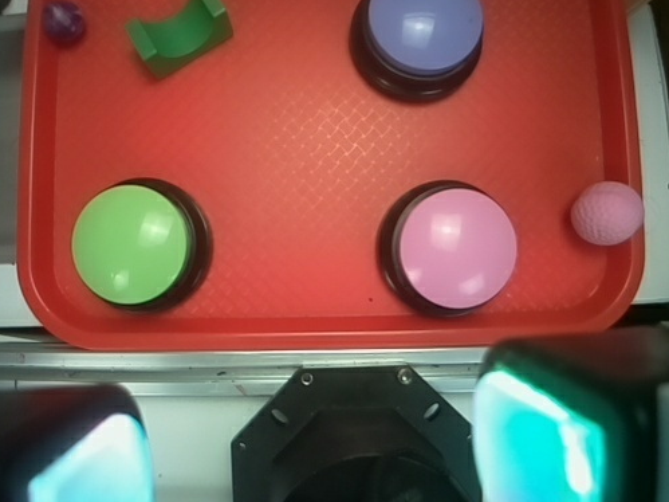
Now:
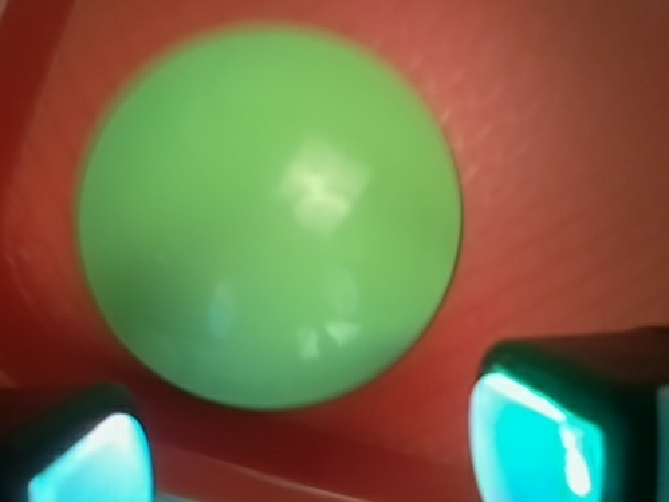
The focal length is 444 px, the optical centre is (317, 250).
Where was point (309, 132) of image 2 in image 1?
[130, 215]
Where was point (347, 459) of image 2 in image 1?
[202, 324]
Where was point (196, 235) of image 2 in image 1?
[109, 256]
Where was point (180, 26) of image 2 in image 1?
[94, 187]
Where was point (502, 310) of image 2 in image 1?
[249, 249]
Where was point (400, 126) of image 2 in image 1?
[156, 203]
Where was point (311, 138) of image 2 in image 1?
[132, 217]
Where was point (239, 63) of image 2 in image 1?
[105, 203]
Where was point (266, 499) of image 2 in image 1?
[169, 342]
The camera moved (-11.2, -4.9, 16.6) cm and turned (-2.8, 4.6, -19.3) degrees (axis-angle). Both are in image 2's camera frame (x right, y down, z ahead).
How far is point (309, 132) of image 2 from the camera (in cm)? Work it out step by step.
Same point in image 1: (130, 215)
Lens distortion: small
Without the rotation = (130, 215) rotated by (2.8, -4.6, 19.3) degrees = (112, 123)
Disparity in x = 112 - 309 = -197 px
Pixels from centre = 112 - 317 = -205 px
Depth = (focal length * move right - pixels from centre * move ahead) / disparity = (444 * (-11.2) - (-205) * 16.6) / (-197) = (-4972.8 - (-3403)) / (-197) = -1569.8 / (-197) = 8.0 cm
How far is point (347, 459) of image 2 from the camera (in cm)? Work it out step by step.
Same point in image 1: (202, 324)
Lens distortion: small
Without the rotation = (202, 324) rotated by (2.8, -4.6, 19.3) degrees = (149, 255)
Disparity in y = 255 - 459 = -204 px
Pixels from centre = 255 - 250 = 5 px
Depth = (focal length * move down - pixels from centre * move ahead) / disparity = (444 * (-4.9) - 5 * 16.6) / (-204) = (-2175.6 - 83) / (-204) = -2258.6 / (-204) = 11.1 cm
